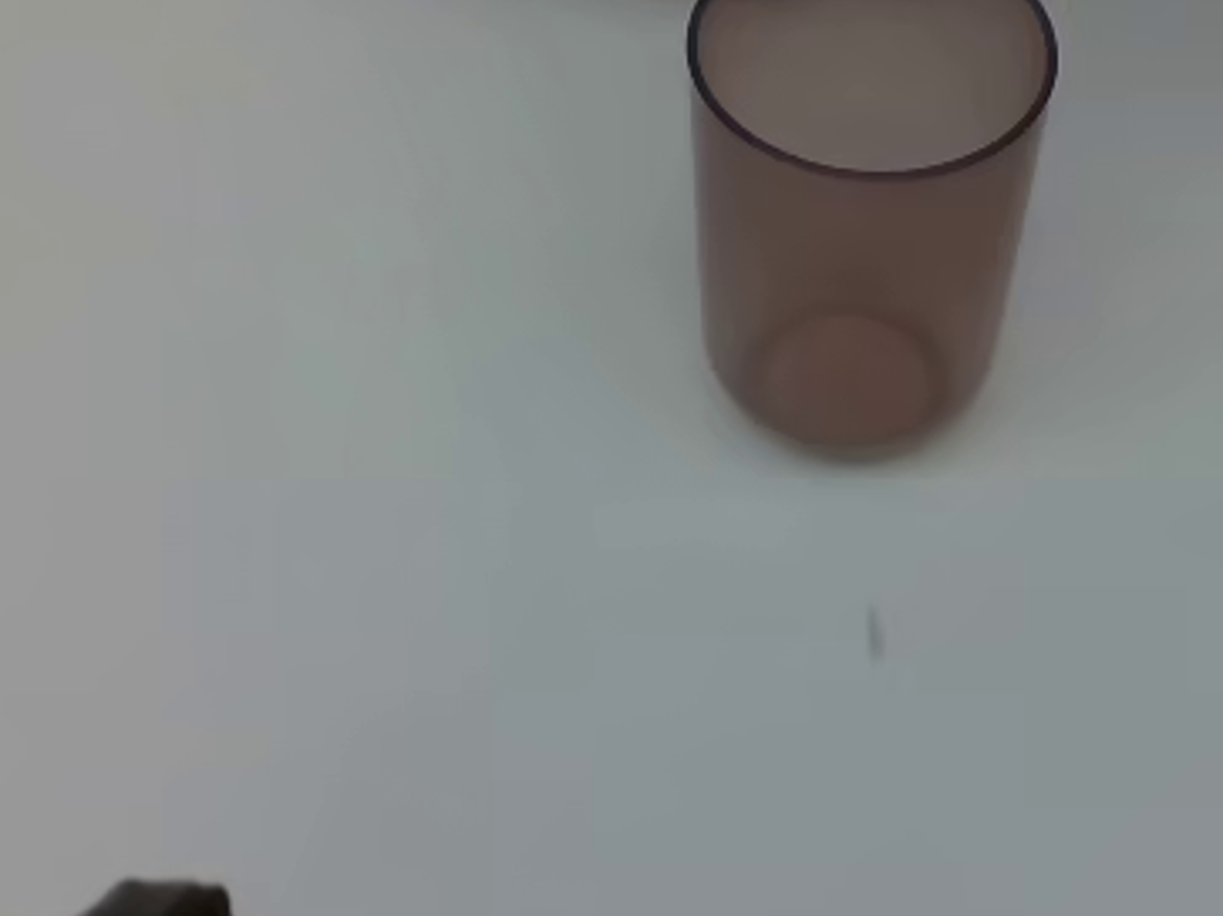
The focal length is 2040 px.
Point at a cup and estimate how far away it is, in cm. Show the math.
Position in the image: (870, 62)
Opposite edges: (699, 190), (1025, 190)
Size in the image = 1025 - 699 = 326 px
Real size ≈ 6.0 cm
Depth = focal length * real size / size in the image = 2040 * 6.0 / 326 = 37.5 cm
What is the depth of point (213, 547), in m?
0.414
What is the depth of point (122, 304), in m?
0.452
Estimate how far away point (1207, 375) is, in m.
0.454
